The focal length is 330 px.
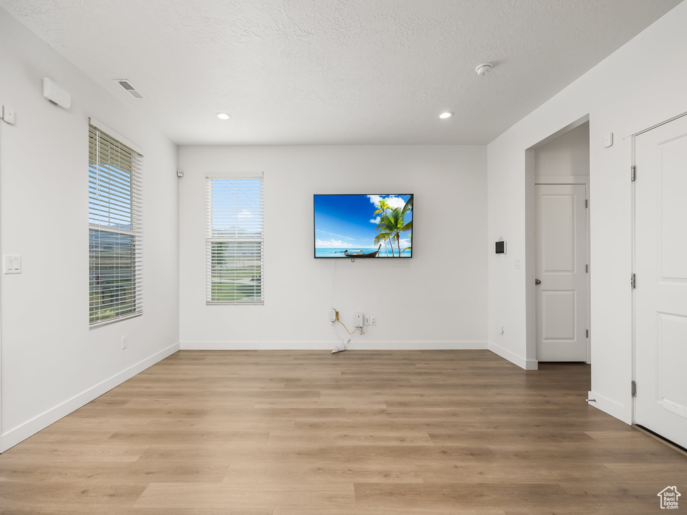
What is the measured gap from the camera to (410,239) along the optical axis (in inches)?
178

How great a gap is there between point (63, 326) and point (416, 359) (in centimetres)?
352

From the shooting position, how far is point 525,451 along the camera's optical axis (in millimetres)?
2061

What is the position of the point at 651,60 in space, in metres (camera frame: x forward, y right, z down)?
(2.25, 2.08, -1.34)

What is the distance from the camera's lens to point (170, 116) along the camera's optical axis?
3643mm

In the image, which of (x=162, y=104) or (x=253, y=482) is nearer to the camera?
(x=253, y=482)

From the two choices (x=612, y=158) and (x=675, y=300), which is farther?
(x=612, y=158)

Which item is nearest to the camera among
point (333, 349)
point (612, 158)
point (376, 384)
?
point (612, 158)

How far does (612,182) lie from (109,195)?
4.33 metres

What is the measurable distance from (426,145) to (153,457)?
14.6 ft

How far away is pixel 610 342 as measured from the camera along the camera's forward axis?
8.52ft

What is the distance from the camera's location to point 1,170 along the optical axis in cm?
207

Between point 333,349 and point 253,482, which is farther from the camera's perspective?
point 333,349

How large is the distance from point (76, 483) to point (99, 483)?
0.12 meters

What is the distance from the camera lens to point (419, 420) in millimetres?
2482

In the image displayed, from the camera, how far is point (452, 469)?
1.88m

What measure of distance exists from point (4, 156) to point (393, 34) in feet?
8.75

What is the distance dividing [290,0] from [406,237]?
3056mm

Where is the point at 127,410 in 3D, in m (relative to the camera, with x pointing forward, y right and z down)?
(2.68, -1.74, 1.23)

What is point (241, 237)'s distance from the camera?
4.62m

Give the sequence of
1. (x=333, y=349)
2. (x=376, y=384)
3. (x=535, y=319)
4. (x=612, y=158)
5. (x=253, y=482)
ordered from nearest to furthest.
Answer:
(x=253, y=482)
(x=612, y=158)
(x=376, y=384)
(x=535, y=319)
(x=333, y=349)

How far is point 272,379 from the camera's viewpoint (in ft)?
11.2

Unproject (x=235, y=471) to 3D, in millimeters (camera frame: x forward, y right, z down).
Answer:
(1870, -610, 1207)
